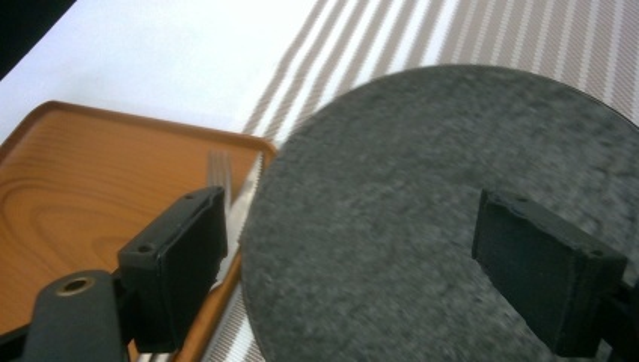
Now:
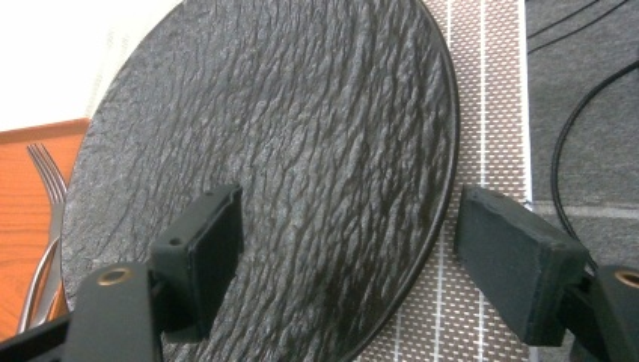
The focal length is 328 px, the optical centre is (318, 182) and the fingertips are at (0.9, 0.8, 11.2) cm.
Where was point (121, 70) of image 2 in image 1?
[319, 111]
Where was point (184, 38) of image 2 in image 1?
[388, 103]
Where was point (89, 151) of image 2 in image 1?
[274, 174]
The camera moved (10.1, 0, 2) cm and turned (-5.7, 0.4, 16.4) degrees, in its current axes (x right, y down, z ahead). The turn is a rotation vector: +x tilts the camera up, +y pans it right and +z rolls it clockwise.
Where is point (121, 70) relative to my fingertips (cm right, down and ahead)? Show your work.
Match in image 1: (319, 111)
Lens distortion: small
With the camera's turn undone = (319, 111) rotated by (5.7, -0.4, -16.4) degrees = (291, 79)
Shift in x = 291 - 121 = 170 px
Pixels from centre = 291 - 318 = -27 px
Depth = (focal length × move right - pixels from centre × move ahead) / shift = (328 × 10.1 - (-27) × 2) / 170 = (3312.8 - (-54)) / 170 = 3366.8 / 170 = 19.8 cm
Right of the camera = (x - centre x) × depth / focal length = (121 - 318) × 19.8 / 328 = -11.9 cm
Down from the camera = (y - centre y) × depth / focal length = (70 - 182) × 19.8 / 328 = -6.8 cm
From the fingertips = (right, down, depth) - fingertips = (-11.9, -6.8, 19.8) - (0.9, 0.8, 11.2) = (-12.8, -7.6, 8.6) cm
If I closed now, would that point be between the fingertips? no
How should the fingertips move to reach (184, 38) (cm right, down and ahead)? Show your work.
Match in image 1: (388, 103)
Lens distortion: small
With the camera's turn undone = (388, 103) rotated by (5.7, -0.4, -16.4) degrees = (357, 51)
Shift in x = 357 - 184 = 173 px
Pixels from centre = 357 - 318 = 39 px
Depth = (focal length × move right - pixels from centre × move ahead) / shift = (328 × 10.1 - 39 × 2) / 173 = (3312.8 - 78) / 173 = 3234.8 / 173 = 18.7 cm
Right of the camera = (x - centre x) × depth / focal length = (184 - 318) × 18.7 / 328 = -7.6 cm
Down from the camera = (y - centre y) × depth / focal length = (38 - 182) × 18.7 / 328 = -8.2 cm
From the fingertips = (right, down, depth) - fingertips = (-7.6, -8.2, 18.7) - (0.9, 0.8, 11.2) = (-8.5, -9.0, 7.5) cm
If I closed now, would that point be between the fingertips? no
